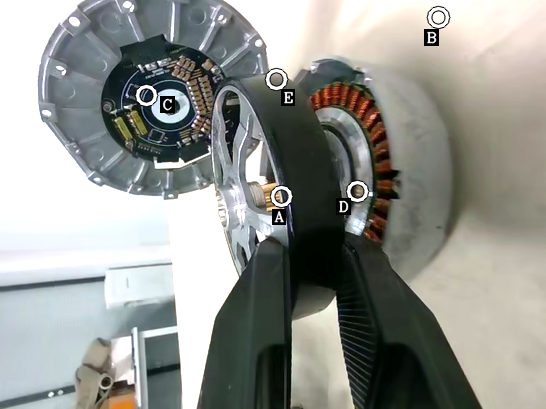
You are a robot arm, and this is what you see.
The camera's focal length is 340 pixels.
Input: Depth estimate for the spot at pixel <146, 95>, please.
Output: 5.4 inches
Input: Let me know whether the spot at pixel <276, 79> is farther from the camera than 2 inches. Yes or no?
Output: yes
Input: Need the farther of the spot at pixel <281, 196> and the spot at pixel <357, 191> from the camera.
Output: the spot at pixel <357, 191>
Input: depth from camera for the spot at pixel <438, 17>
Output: 4.4 inches
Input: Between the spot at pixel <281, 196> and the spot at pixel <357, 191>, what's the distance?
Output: 1.8 inches
